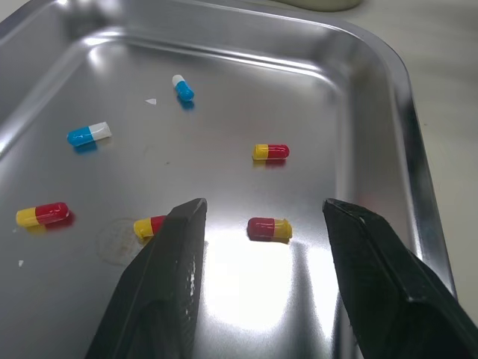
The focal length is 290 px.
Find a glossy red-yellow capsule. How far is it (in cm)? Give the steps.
Position in the image: (263, 151)
Endpoints: (253, 152), (289, 152)
Apparent size = 289 - 253 = 36 px
Physical size: about 1.7 cm
Depth = focal length * physical size / apparent size = 290 * 1.7 / 36 = 13.7 cm
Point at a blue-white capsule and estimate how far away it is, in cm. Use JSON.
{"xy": [184, 93], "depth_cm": 15.7}
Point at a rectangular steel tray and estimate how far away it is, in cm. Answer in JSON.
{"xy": [309, 82], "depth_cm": 17.5}
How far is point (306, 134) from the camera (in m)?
0.151
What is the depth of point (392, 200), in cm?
11.2
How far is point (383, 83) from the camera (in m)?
0.148
